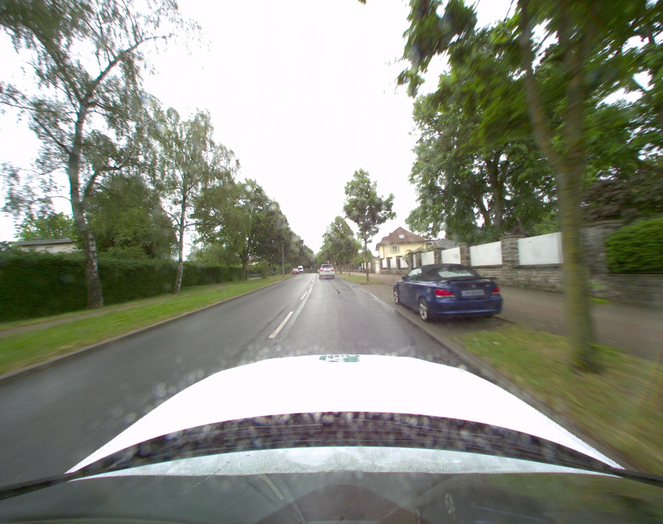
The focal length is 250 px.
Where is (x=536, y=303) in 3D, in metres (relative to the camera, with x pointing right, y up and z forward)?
(5.68, -1.19, 7.04)

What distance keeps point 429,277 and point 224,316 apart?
19.9 feet

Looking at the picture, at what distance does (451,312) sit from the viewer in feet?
18.1

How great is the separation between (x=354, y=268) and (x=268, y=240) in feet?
110

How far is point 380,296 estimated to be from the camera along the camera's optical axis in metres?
11.1

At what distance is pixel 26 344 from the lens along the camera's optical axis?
14.9 feet

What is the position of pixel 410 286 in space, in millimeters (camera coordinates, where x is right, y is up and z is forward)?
(2145, -733, 7176)

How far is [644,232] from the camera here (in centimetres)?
594

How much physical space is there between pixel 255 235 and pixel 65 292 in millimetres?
18911

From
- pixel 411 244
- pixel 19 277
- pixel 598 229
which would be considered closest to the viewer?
pixel 598 229

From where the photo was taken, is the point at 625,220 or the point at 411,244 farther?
the point at 411,244

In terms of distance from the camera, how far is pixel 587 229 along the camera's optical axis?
23.9 feet

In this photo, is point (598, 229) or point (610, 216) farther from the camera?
point (610, 216)

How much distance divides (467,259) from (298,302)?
9676mm

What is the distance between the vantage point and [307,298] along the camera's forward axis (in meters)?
11.0

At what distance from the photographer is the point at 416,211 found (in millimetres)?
23798

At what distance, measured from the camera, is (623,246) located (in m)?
6.34

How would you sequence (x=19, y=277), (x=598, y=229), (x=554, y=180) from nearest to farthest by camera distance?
(x=554, y=180)
(x=598, y=229)
(x=19, y=277)

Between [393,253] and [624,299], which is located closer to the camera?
[624,299]

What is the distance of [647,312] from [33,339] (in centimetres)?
1275

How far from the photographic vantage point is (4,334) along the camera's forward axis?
6029 mm

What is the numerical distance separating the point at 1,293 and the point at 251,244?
18.0m

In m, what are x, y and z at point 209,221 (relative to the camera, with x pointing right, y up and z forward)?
(-9.40, 2.82, 18.43)
